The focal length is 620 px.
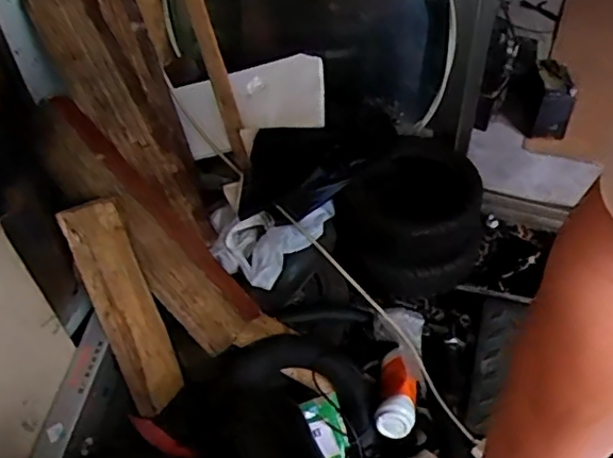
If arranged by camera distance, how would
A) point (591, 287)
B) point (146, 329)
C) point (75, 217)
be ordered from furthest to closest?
point (146, 329) → point (75, 217) → point (591, 287)

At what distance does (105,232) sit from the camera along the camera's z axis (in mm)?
913

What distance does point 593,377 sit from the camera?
1.151 ft

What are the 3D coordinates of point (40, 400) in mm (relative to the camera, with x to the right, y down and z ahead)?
(-368, 237, 863)

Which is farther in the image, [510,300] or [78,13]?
[510,300]

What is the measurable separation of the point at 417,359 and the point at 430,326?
0.380 ft

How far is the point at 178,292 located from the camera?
967 millimetres

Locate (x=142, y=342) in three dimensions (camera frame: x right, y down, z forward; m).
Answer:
(-0.255, 0.177, 0.966)

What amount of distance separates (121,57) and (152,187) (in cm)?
20.3

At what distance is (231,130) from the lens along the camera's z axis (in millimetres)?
1085

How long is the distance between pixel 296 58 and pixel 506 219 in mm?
513

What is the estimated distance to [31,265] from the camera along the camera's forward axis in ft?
2.746

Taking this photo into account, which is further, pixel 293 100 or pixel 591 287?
pixel 293 100

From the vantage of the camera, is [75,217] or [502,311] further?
[502,311]

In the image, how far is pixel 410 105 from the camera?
1161 mm

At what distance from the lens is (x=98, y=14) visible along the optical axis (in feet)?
3.133

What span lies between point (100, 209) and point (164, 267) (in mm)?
129

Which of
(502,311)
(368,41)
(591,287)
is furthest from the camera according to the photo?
(368,41)

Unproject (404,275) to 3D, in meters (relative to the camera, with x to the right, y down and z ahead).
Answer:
(0.168, 0.080, 1.057)

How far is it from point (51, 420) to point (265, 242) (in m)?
0.417

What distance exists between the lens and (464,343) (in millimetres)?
1083

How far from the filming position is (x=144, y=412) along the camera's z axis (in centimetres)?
100.8

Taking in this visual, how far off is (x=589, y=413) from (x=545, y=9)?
1.852m
